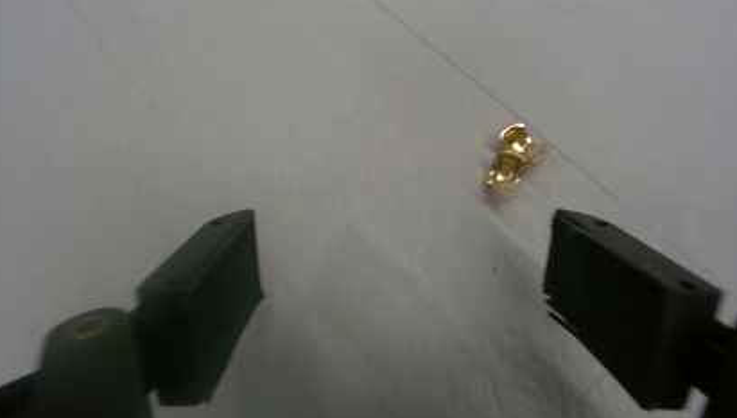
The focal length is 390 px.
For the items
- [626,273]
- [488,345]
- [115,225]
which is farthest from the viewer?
[115,225]

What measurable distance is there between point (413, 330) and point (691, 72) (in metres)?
0.126

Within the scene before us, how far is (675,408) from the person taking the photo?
6.5cm

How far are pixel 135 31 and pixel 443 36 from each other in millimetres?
122

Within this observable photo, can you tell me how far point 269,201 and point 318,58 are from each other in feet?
0.188

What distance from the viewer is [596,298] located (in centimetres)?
7.6

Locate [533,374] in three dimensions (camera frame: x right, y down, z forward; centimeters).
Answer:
(4.5, 4.5, 10.5)

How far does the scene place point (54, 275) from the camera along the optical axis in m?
0.126

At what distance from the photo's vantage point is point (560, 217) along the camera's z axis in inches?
3.39

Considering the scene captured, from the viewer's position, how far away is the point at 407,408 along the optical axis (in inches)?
4.13

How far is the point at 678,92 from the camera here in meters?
0.128

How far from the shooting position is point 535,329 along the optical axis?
0.357ft

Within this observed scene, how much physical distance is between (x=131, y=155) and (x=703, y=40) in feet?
0.667

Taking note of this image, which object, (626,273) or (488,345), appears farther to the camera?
(488,345)

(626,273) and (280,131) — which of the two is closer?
(626,273)

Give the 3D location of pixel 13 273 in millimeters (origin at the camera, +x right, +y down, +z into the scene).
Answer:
(-117, 21, 127)

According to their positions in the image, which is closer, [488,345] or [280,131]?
[488,345]

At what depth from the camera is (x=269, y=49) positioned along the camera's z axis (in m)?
0.146

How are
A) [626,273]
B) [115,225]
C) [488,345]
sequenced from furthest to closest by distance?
[115,225], [488,345], [626,273]

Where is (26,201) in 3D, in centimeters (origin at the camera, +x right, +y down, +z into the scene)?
(-12.0, -0.3, 13.5)

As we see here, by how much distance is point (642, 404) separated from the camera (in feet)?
0.219

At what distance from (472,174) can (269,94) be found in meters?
0.077
